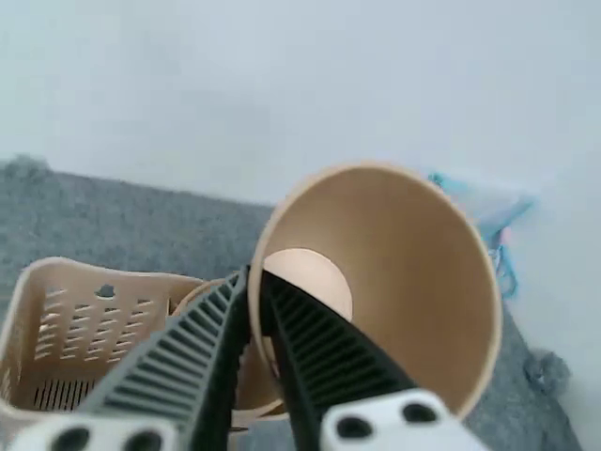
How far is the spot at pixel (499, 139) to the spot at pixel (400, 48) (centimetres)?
Approximately 24.2 cm.
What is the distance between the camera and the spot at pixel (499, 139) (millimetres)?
577 mm.
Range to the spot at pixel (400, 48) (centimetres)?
I'd say 41.6 cm.
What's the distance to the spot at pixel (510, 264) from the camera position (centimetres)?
Close to 74.8 cm.
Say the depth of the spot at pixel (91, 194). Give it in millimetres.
Somewhere near 440 mm.
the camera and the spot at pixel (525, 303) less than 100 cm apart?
Yes
